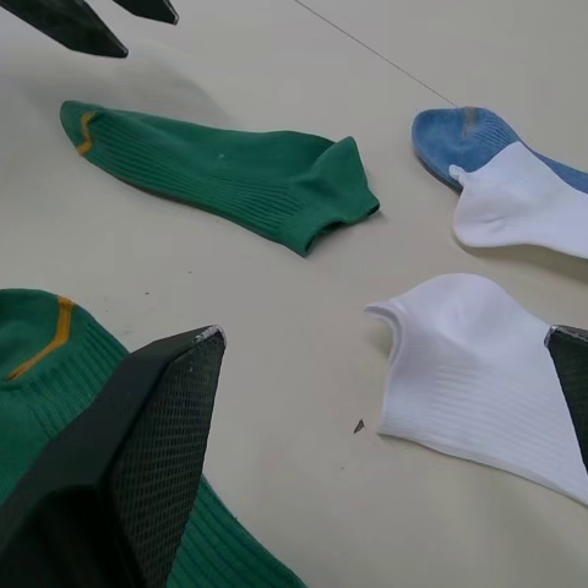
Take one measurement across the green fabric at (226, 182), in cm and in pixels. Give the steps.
Physical size ≈ 17.5 cm
Edges: (96, 166), (377, 202)
Size in the image = √((377 - 96)² + (202 - 166)²) = 283 px
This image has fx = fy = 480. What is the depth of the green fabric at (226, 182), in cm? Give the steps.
Distance from the camera = focal length × physical size / size in the image = 480 × 17.5 / 283 = 29.7 cm
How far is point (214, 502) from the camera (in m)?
0.17
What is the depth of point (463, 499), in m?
0.18
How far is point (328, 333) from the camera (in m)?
0.22
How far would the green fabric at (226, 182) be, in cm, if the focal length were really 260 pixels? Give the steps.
Distance from the camera = focal length × physical size / size in the image = 260 × 17.5 / 283 = 16.1 cm
